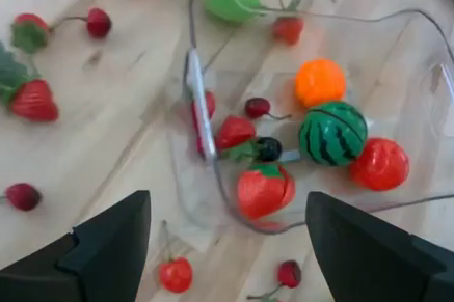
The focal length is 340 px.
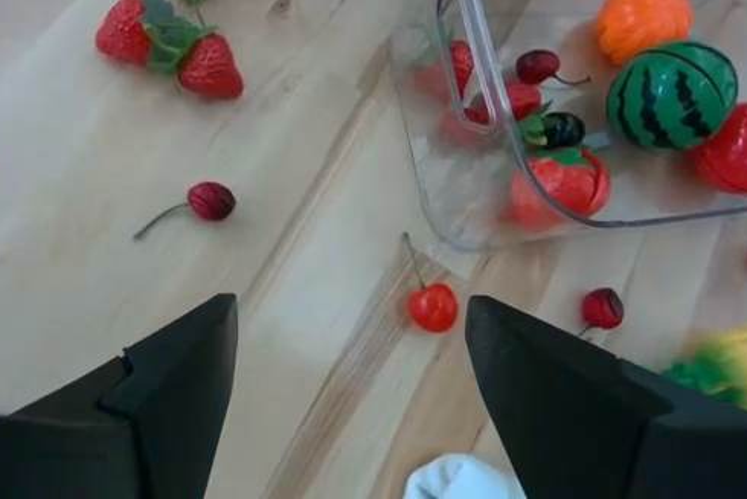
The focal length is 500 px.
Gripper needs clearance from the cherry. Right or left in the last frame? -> left
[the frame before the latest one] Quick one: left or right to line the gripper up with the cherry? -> left
